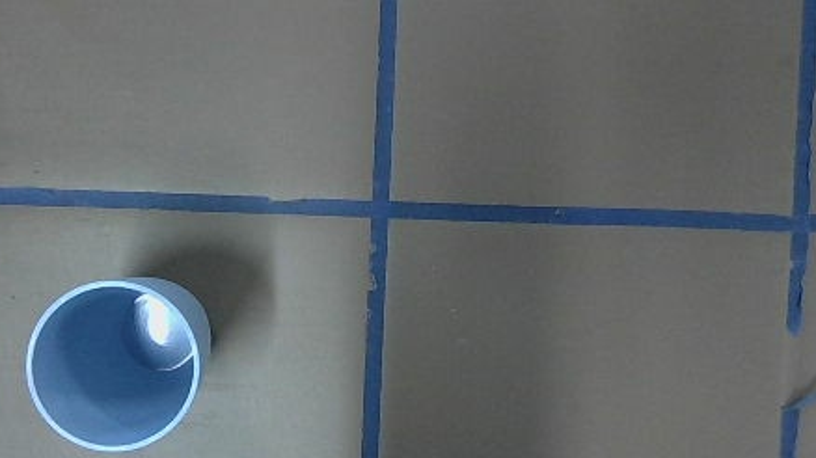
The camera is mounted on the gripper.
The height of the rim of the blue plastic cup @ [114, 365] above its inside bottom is 4.0 inches.
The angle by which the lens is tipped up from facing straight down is 5°.
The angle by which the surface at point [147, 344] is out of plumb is 87°.
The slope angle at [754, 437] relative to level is 0°.
